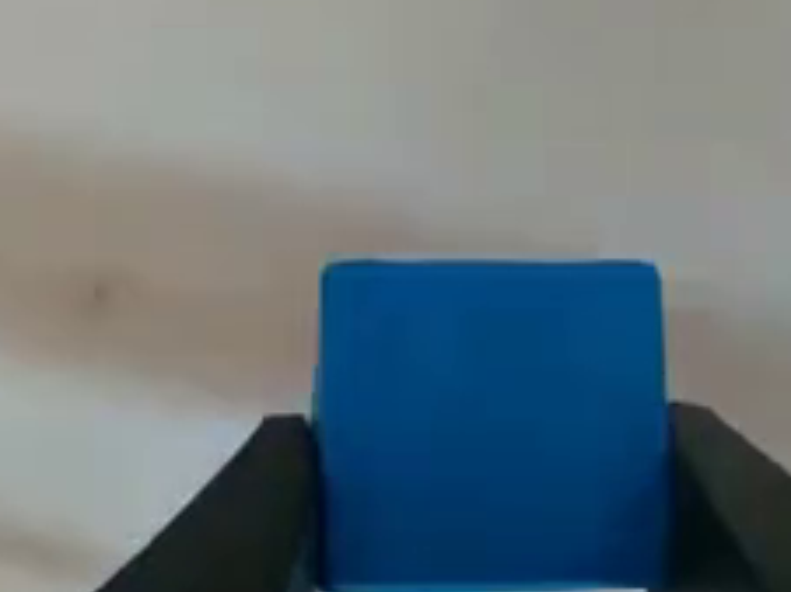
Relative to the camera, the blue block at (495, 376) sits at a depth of 9.3 centimeters.
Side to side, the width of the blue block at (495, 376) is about 2.8 centimeters.
